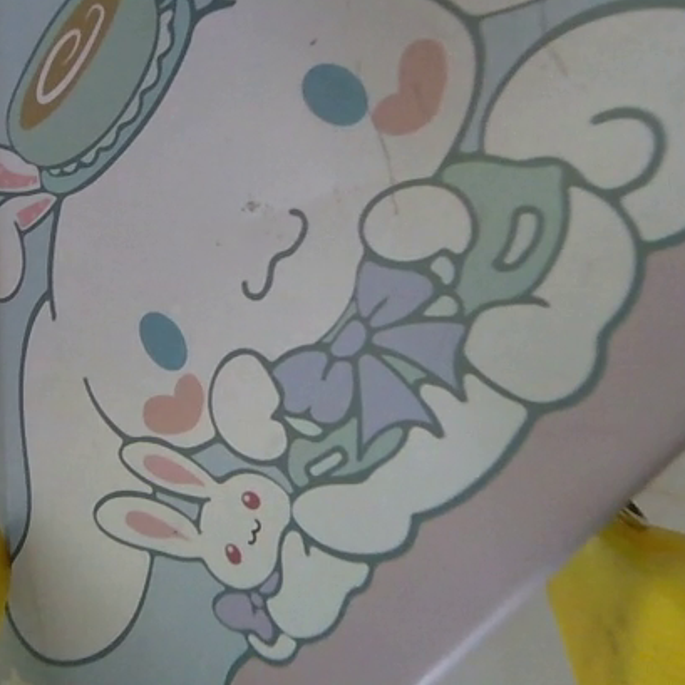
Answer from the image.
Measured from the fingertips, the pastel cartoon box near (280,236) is 4.7 centimeters away.
